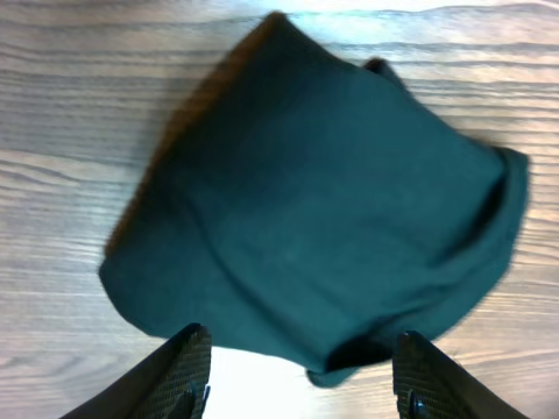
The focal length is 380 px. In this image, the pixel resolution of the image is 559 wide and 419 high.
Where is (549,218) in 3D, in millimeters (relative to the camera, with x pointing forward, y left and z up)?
(271, -204, -7)

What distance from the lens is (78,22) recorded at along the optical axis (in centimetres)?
17.0

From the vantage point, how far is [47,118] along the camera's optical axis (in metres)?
0.190

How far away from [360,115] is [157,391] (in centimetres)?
16.2

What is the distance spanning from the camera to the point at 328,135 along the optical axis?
0.194 meters

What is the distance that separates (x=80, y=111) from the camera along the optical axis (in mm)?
190

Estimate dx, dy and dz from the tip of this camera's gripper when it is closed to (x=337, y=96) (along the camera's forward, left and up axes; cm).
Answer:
(9.1, -2.3, 9.0)

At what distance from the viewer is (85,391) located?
0.308 metres

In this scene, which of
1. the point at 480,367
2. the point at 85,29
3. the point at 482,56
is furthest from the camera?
the point at 480,367

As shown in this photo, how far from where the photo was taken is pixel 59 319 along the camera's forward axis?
262 mm

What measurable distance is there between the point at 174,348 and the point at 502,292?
32.0 cm

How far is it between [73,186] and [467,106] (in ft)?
0.741

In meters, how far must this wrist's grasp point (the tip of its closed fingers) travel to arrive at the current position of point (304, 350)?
0.194

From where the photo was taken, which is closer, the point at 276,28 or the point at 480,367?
the point at 276,28

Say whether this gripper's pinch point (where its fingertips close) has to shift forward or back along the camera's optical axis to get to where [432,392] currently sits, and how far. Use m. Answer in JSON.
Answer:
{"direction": "back", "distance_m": 0.027}

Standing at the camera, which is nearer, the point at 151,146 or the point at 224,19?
the point at 224,19

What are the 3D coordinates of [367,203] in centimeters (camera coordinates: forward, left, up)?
(22.0, -5.2, 0.4)

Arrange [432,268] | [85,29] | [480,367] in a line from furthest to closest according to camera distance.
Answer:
[480,367]
[432,268]
[85,29]

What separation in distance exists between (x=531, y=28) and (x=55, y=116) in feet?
0.820

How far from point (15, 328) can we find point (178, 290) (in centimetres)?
12.2

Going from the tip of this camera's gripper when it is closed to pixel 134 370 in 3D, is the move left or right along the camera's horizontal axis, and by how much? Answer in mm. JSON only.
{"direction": "left", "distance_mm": 32}

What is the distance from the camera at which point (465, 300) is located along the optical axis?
0.283m

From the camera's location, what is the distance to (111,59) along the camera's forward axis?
18.0cm

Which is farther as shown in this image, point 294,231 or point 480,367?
point 480,367

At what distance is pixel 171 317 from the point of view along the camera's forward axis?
241 mm

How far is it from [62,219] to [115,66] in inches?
3.72

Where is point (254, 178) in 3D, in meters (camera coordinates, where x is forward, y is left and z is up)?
(0.204, 0.013, 0.016)
